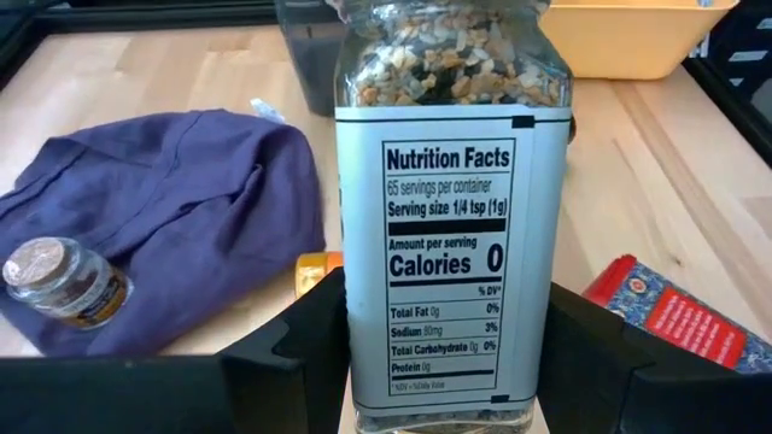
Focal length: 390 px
**Question:** Distance of the small jar at (54, 280) from the lens?
**Answer:** Close to 21.5 cm.

**Question:** is the small jar at (54, 280) more right than the gripper fingers
(Y/N)
**Answer:** N.

